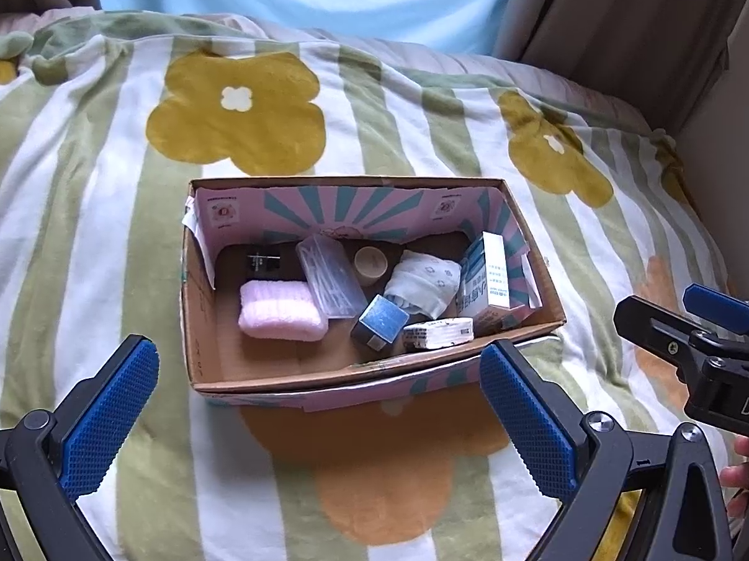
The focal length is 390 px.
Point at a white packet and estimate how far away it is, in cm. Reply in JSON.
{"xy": [438, 333], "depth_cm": 32.0}
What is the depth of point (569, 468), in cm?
5.8
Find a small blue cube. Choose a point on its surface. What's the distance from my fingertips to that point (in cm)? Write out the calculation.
Where the fingertips would meet: pixel (317, 346), depth ~ 13.1 cm
Small blue cube: pixel (382, 321), depth ~ 35.0 cm
Ahead = object depth - fingertip depth = 35.0 - 13.1 = 21.9 cm
Right of the fingertips ~ 6.0 cm
Down from the fingertips ~ 3.5 cm
Distance = sqrt(ahead**2 + right**2 + down**2) = sqrt(21.9**2 + 6.0**2 + 3.5**2) = 23.0 cm
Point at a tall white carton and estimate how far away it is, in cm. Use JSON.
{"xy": [491, 281], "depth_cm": 34.3}
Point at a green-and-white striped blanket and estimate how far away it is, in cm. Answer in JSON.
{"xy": [28, 237], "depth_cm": 35.0}
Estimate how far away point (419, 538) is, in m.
0.28
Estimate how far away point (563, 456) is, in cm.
6.1
